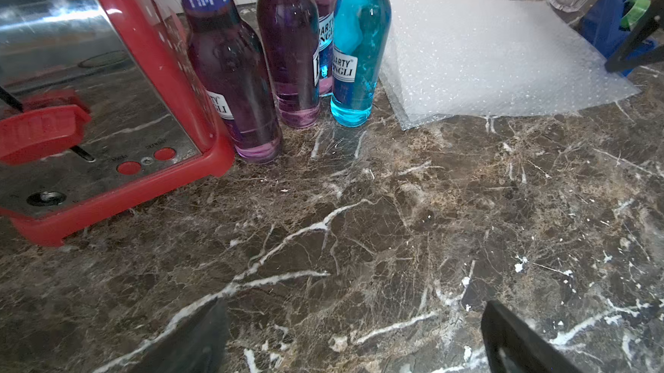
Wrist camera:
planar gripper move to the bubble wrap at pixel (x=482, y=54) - right 21 cm and up 6 cm
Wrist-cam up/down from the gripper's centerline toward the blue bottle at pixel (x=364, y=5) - up
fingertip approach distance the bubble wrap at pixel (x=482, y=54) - 39 cm
